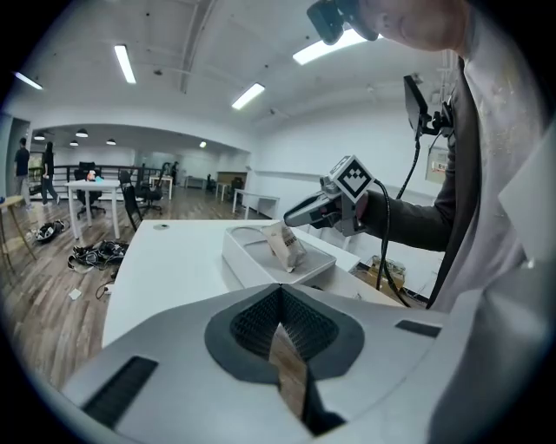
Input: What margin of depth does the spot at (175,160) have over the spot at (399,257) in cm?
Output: The spot at (175,160) is 268 cm farther back.
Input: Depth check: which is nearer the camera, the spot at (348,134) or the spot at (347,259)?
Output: It looks like the spot at (347,259) is nearer.
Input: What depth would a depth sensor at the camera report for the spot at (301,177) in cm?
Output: Maybe 307 cm.
